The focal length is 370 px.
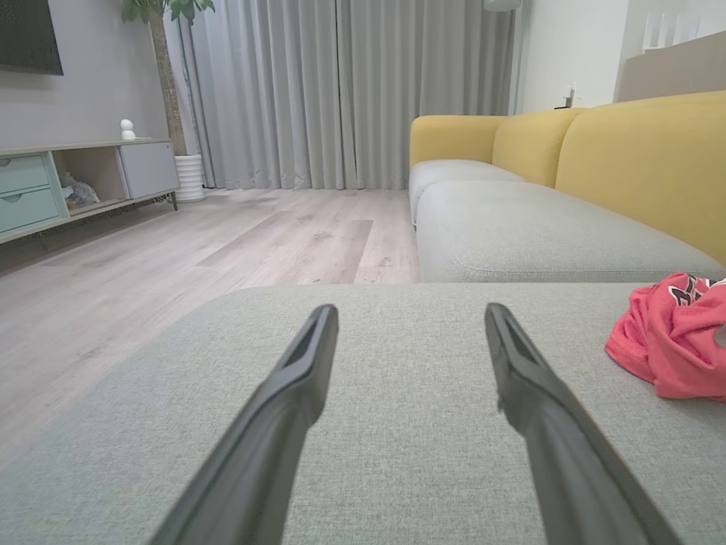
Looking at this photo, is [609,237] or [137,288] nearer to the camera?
[609,237]

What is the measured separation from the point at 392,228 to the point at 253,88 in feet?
7.407

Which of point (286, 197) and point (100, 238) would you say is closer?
point (100, 238)

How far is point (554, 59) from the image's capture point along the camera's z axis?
230.7 centimetres

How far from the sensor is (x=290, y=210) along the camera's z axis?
2.845 meters

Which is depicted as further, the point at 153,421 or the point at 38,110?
the point at 38,110

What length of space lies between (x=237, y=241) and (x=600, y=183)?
5.783ft

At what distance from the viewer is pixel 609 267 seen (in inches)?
24.41

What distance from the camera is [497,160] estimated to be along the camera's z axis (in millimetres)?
2528

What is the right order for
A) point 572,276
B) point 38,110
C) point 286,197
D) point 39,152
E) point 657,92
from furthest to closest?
1. point 286,197
2. point 38,110
3. point 39,152
4. point 657,92
5. point 572,276

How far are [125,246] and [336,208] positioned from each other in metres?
1.353

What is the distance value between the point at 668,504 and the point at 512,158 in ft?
7.552

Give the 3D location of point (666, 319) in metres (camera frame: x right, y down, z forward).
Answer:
(0.231, 0.036, 0.250)

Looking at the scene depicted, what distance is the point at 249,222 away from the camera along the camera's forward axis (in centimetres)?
253.5

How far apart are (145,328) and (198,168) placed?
233.3cm

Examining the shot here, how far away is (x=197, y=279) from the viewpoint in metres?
1.593

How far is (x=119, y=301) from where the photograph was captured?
1.424 m

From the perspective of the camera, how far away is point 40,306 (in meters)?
1.405

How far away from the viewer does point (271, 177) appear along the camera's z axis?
3.850 metres

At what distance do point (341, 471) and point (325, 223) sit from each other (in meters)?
2.288

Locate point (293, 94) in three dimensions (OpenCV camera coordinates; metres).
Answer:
(-0.639, -1.647, 3.585)

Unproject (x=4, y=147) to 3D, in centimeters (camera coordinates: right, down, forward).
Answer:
(-181.1, -63.4, 202.9)

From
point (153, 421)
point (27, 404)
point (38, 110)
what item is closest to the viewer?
point (153, 421)
